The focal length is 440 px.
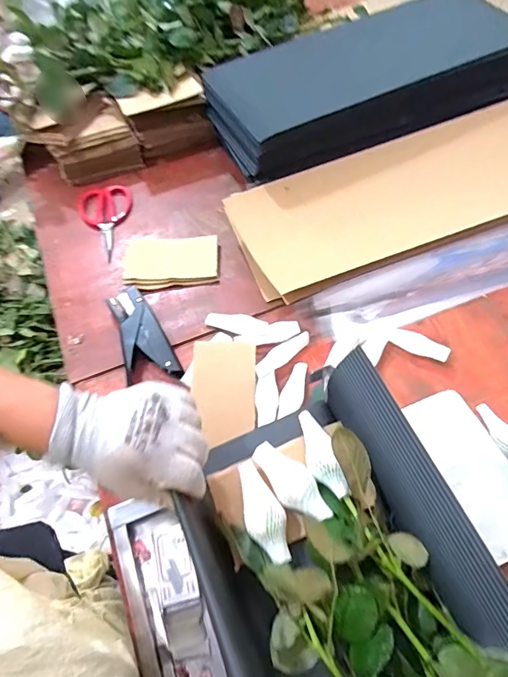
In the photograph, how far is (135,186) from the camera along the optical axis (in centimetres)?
77.3

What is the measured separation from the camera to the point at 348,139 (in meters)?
0.690

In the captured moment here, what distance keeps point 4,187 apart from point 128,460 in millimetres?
2163

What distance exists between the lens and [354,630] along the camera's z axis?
0.335m

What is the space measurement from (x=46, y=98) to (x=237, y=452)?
80.2 cm

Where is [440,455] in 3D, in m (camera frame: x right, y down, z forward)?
(0.206, 0.129, 0.504)

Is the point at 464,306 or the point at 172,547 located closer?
the point at 172,547

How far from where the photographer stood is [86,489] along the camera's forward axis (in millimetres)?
1229

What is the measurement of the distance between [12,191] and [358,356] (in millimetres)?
2183

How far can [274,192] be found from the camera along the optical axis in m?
0.684

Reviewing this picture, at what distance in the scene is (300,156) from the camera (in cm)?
68.0

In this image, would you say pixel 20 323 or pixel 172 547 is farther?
pixel 20 323

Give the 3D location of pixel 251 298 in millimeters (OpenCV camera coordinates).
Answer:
(-5, -59, 645)

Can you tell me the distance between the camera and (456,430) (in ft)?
1.715

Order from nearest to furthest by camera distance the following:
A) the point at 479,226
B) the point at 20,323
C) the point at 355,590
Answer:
1. the point at 355,590
2. the point at 479,226
3. the point at 20,323

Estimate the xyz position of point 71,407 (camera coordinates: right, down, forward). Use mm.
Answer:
(-147, 55, 351)

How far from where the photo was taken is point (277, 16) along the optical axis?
887mm

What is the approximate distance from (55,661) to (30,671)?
0.023 m

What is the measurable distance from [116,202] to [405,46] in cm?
63.6

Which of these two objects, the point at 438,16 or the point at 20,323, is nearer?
the point at 438,16

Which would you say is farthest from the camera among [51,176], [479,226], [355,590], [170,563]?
[51,176]

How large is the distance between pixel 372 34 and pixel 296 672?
3.179 ft

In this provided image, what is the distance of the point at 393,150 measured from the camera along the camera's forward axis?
71.4 cm
